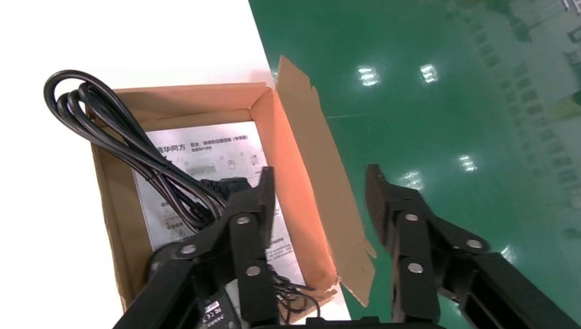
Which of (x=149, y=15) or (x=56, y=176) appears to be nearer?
(x=56, y=176)

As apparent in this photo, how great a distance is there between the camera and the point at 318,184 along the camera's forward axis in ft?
1.329

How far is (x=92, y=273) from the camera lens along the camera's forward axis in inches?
10.72

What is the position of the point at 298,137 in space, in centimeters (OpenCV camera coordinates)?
(1.0, -3.3, 41.2)

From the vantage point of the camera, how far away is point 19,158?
0.885 feet

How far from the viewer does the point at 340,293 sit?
0.401 meters

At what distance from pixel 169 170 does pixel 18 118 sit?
131 mm

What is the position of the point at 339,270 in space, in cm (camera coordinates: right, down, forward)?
(5.9, 12.7, 38.6)

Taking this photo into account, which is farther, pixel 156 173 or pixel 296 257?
pixel 296 257

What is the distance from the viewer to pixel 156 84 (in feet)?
1.159

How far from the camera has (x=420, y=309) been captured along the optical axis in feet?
0.270

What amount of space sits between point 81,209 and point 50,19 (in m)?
0.184

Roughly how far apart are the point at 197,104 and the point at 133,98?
69mm

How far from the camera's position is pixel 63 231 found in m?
0.271

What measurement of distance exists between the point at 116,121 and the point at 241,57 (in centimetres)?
21.5

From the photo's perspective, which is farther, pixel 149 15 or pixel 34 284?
pixel 149 15

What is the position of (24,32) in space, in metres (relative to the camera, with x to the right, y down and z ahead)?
(-0.238, -0.118, 0.300)

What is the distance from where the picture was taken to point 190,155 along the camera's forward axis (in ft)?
1.124

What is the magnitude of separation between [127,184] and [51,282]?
0.311 ft

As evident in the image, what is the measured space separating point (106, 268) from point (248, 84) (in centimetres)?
21.8

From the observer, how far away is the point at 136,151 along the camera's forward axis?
26.3 centimetres
